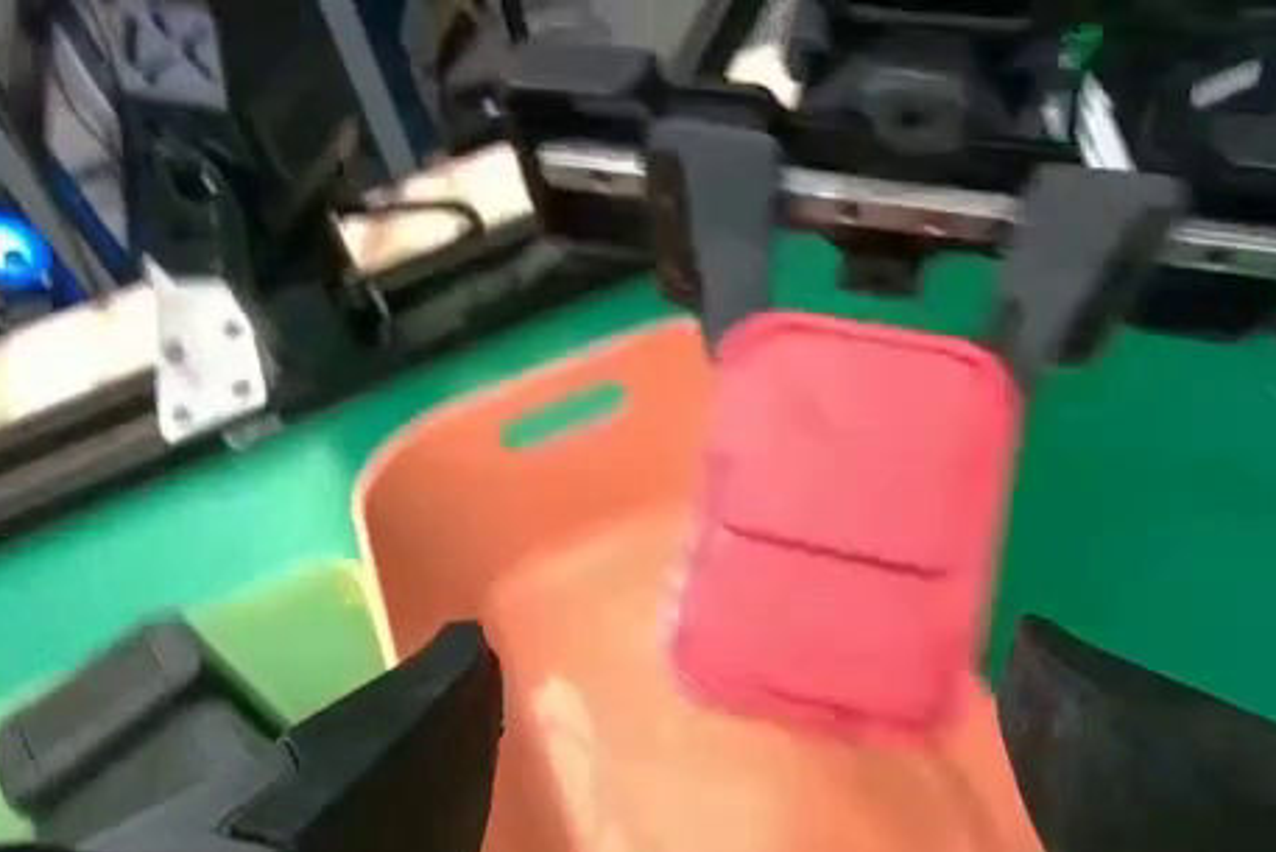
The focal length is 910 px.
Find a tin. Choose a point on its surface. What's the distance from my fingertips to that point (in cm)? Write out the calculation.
Where the fingertips would meet: at (748, 670), depth ≈ 11.0 cm
Tin: at (850, 523), depth ≈ 13.3 cm
Forward = object depth − fingertip depth = 13.3 − 11.0 = 2.3 cm
Right of the fingertips ≈ 1.7 cm
Down from the fingertips ≈ -1.7 cm
Total distance = √(forward² + right² + down²) = √(2.3² + 1.7² + (-1.7)²) = 3.3 cm
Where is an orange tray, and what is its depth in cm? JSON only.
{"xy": [495, 537], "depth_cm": 33.0}
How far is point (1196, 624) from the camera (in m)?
0.294
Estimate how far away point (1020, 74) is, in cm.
18.8
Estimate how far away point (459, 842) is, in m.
0.088
